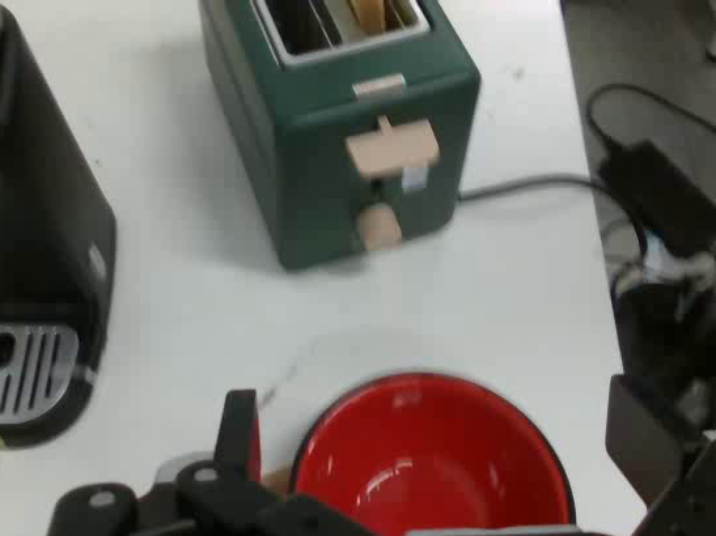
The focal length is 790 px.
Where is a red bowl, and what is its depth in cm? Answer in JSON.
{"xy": [418, 451], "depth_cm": 49.0}
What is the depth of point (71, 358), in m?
0.521
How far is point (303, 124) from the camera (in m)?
0.440
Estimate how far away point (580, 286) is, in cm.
56.5
